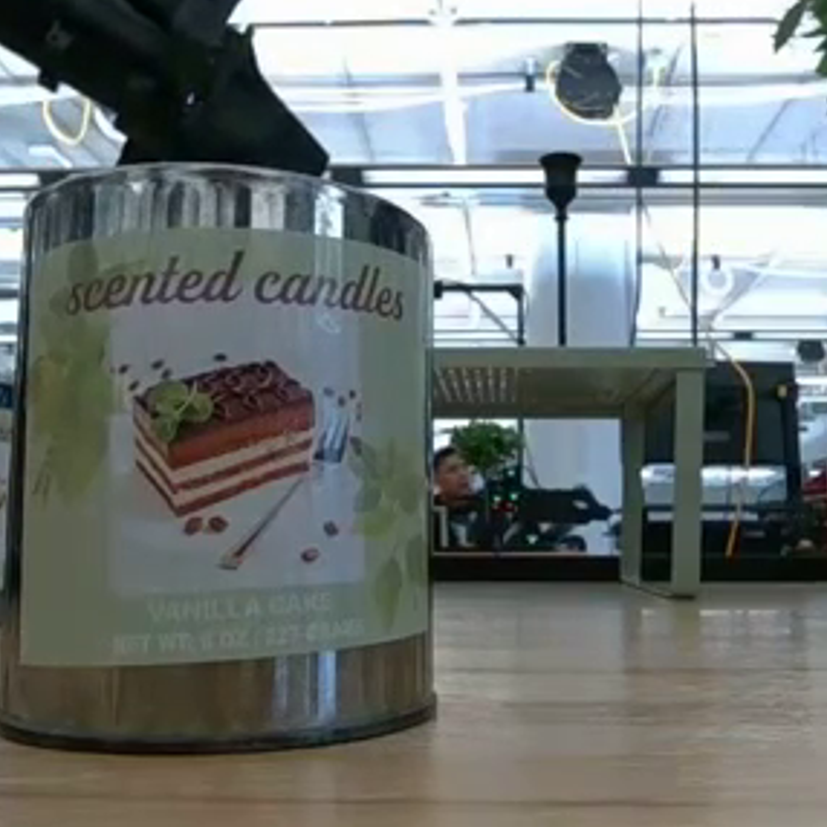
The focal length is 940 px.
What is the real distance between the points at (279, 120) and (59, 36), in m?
0.110
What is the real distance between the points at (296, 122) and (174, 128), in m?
0.075
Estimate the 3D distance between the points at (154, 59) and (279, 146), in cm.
7.9
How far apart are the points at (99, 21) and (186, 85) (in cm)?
6.9
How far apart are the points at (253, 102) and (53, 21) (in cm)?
9.9
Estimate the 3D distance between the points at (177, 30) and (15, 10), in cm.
10.3
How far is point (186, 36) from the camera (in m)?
0.419
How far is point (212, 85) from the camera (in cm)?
46.6
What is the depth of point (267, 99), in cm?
49.9
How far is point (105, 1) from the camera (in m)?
0.469
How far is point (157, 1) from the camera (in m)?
0.480
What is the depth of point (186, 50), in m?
0.421
